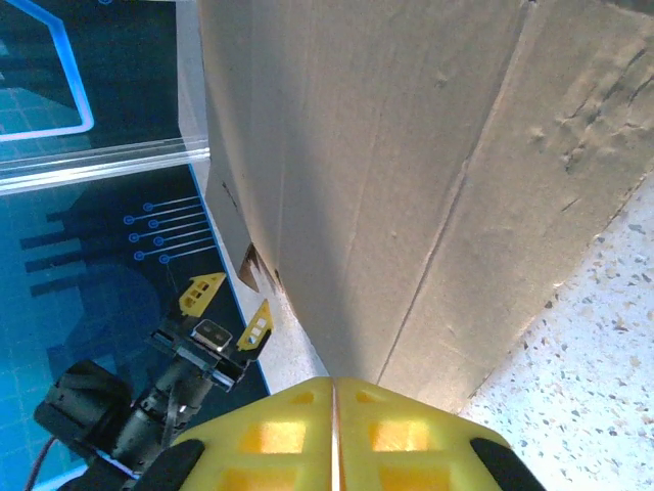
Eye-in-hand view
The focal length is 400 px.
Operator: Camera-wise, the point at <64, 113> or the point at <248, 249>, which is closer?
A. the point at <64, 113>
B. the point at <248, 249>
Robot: B
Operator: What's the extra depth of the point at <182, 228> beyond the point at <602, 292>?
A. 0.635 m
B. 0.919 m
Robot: A
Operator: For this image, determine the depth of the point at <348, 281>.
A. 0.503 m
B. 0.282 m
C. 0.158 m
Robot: B
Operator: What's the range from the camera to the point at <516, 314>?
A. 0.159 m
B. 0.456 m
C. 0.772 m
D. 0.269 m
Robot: A
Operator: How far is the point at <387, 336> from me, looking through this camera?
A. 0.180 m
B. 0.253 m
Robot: B
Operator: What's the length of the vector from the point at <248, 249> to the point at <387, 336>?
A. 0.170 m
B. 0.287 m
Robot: B
